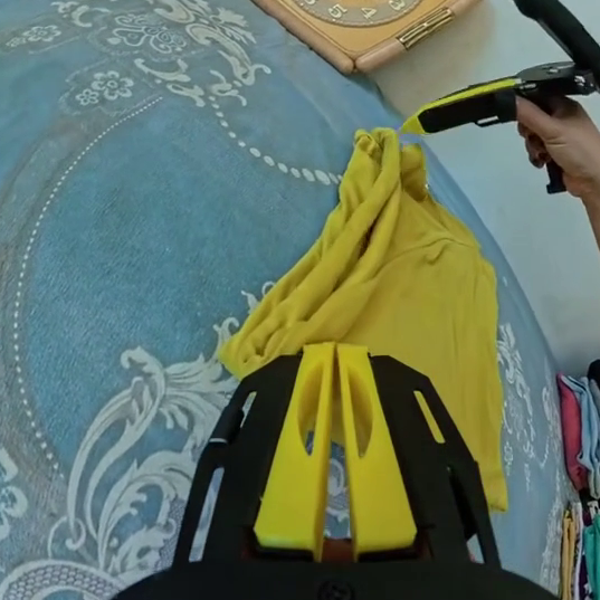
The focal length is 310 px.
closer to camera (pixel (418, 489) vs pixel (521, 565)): pixel (418, 489)
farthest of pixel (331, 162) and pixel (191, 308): pixel (331, 162)
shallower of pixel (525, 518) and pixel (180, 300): pixel (180, 300)
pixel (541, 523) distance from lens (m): 0.390
